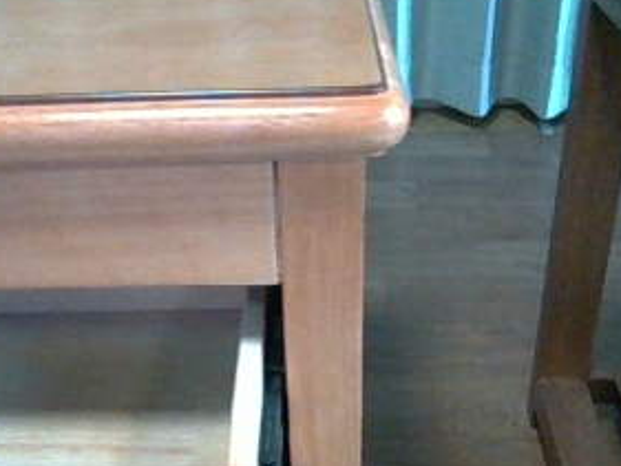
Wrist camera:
Question: Along the camera's viewing axis, how much farther is pixel (482,160) than pixel (20,389)? No need to be exact. Write numbers in words.
Answer: One thousand thirty-five millimetres

Question: Who is nearer to the camera, pixel (283,149) or pixel (233,32)?
Answer: Pixel (283,149)

Question: Compute the depth of pixel (277,460) in camera coordinates. No need to be exact. Write numbers in words.
Answer: Three hundred ninety-one millimetres

Question: Give an estimate of the distance between pixel (482,160) and pixel (283,149). No need to be exact. Write numbers in words.
Answer: One thousand two hundred twenty-four millimetres

Question: Estimate the distance from the camera to pixel (352,228). No need to be exact. Write numbers in words.
Answer: Three hundred seventy-nine millimetres

Question: What's the straight distance from pixel (87,199) over to pixel (277,460)? No need to be exact. Write numbers in words.
Answer: One hundred forty-two millimetres

Question: From pixel (20,389), how far is pixel (352,228)? No need to be exact. Write numbers in words.
Answer: Two hundred forty-one millimetres

Question: Let me know the depth of pixel (87,199). No need to be exact. Write numbers in words.
Answer: Three hundred seventy-four millimetres

